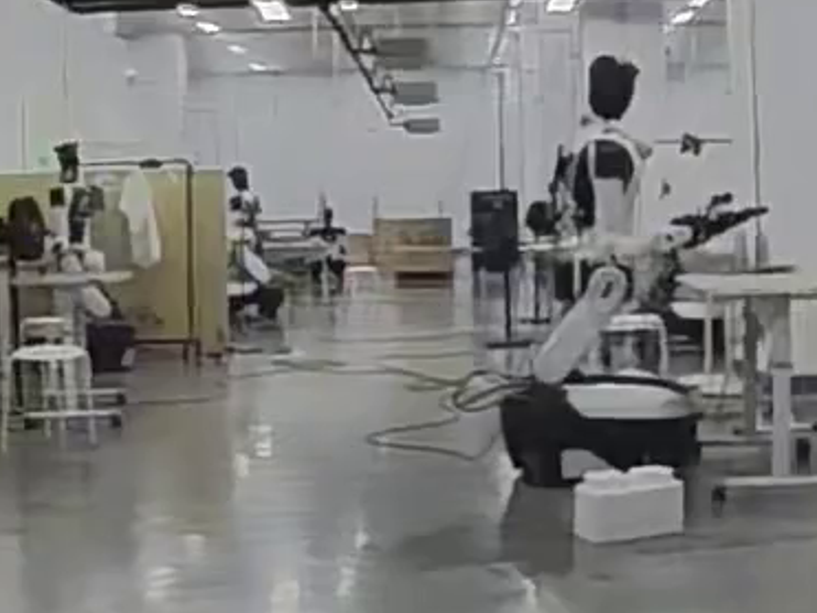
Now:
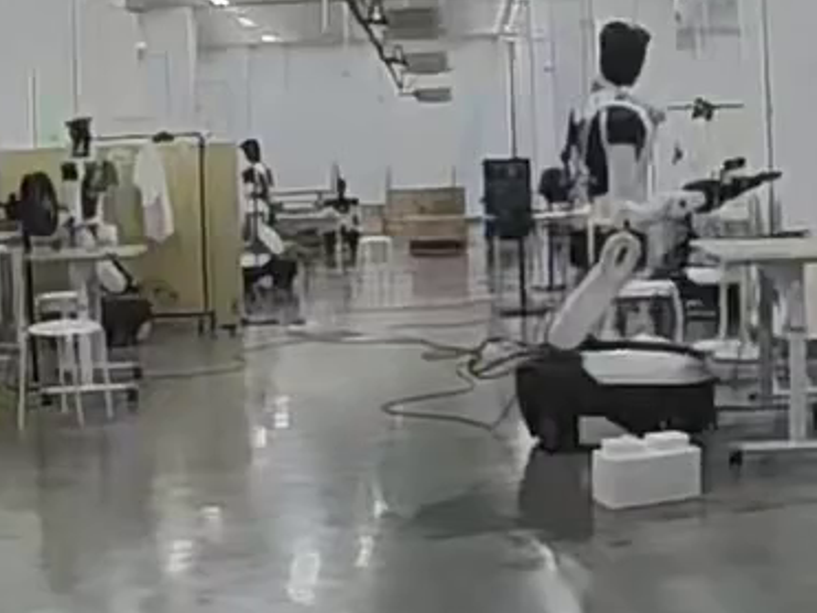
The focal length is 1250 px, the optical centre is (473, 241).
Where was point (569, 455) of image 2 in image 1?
[551, 488]
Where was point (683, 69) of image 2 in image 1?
[672, 103]
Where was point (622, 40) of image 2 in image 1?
[610, 74]
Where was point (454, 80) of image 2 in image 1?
[444, 111]
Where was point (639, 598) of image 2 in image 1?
out of view
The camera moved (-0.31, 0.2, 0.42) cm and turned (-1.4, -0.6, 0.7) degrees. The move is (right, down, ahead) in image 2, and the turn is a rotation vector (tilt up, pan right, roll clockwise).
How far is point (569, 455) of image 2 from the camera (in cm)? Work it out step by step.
Same point in image 1: (551, 488)
Lens distortion: small
Corrected for the turn = (551, 488) rotated by (1.4, 0.6, -0.7) degrees = (567, 456)
Disparity in x = 567 - 569 = -2 px, too small to triangulate
Estimated depth ≈ 448.7 cm
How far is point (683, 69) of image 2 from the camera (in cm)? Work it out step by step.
Same point in image 1: (672, 103)
Lens distortion: small
Corrected for the turn = (672, 103) rotated by (1.4, 0.6, -0.7) degrees = (684, 69)
Disparity in x = 684 - 683 = 1 px, too small to triangulate
Estimated depth ≈ 739.3 cm
